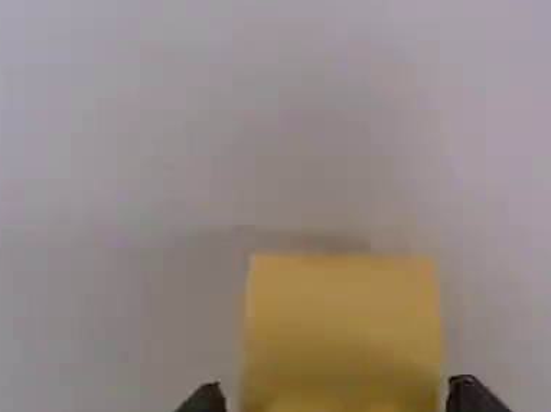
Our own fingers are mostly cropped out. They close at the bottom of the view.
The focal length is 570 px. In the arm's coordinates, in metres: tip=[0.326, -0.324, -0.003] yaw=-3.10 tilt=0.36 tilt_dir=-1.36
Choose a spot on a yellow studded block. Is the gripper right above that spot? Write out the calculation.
Yellow studded block: pixel (342, 339)
Where the gripper would land: (339, 411)
Gap right in the image ≈ 0.001 m
Gap up in the image ≈ 0.017 m
Image right, in the arm's axes = (cos(yaw), sin(yaw)) = (cos(-3.10), sin(-3.10)) = (-0.999, -0.042)
Image up, in the arm's axes = (-sin(yaw), cos(yaw)) = (0.042, -0.999)
Move = gap right × image right + gap up × image up = 0.001 × (-0.999, -0.042) + 0.017 × (0.042, -0.999) = (0.000, -0.017) m
New position = tip + move = (0.326, -0.324) + (0.000, -0.017) = (0.326, -0.341) m
Distance to move = √(0.000² + (-0.017)²) = 0.017 m
Lined up (within 0.02 m)? 0.017 < 0.02, so yes
